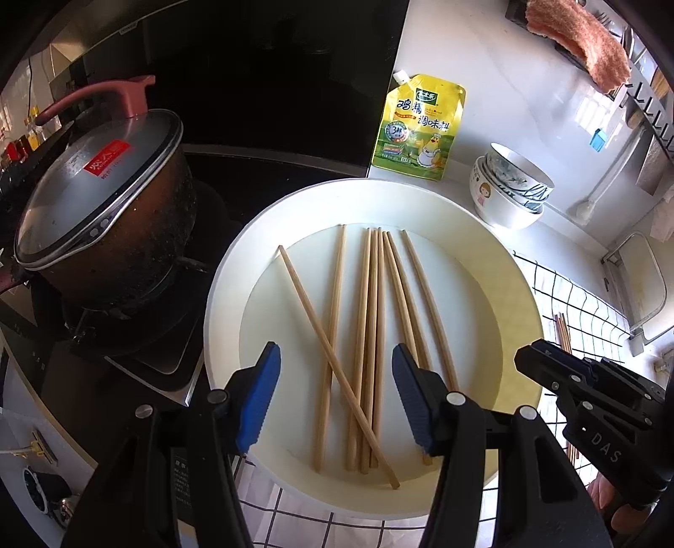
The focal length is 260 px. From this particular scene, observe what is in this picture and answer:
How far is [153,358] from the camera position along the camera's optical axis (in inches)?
7.90

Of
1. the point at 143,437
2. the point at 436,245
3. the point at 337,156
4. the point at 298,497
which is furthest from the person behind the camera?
the point at 337,156

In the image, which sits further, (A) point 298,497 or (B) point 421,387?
(A) point 298,497

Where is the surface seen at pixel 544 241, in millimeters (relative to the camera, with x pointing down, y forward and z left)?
(-83, 385, -414)

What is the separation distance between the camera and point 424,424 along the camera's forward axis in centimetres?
7.1

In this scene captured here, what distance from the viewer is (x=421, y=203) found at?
0.259 metres

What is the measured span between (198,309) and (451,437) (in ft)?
0.788

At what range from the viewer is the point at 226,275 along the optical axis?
0.588ft

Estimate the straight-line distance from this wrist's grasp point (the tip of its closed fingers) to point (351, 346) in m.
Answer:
0.090

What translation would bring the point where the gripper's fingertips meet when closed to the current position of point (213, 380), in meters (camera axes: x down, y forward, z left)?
(0.024, 0.004, 0.074)

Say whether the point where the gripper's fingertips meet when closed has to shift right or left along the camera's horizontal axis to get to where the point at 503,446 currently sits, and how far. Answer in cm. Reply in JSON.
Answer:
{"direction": "right", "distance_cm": 5.4}

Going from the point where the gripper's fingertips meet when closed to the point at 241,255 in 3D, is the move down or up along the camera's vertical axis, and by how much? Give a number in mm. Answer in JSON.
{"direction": "up", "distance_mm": 57}

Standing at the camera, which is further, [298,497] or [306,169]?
[306,169]

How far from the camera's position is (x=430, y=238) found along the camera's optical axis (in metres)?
0.286

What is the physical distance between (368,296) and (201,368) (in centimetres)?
17.3

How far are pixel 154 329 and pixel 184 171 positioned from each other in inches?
5.76

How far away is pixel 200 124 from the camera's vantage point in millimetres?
337

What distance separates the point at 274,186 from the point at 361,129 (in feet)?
0.488

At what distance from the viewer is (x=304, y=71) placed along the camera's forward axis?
25.2 centimetres

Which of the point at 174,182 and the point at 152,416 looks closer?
the point at 152,416

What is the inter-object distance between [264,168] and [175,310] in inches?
10.24

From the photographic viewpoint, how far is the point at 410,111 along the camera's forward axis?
0.320 metres

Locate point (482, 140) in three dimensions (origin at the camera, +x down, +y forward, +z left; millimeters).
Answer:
(-243, 339, -248)

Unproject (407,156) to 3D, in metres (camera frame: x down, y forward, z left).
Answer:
(-0.206, 0.372, -0.114)

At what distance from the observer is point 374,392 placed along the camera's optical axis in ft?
0.645

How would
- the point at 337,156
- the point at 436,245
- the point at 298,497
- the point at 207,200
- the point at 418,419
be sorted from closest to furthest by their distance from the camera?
the point at 418,419 → the point at 298,497 → the point at 207,200 → the point at 436,245 → the point at 337,156

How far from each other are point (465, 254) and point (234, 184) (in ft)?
1.079
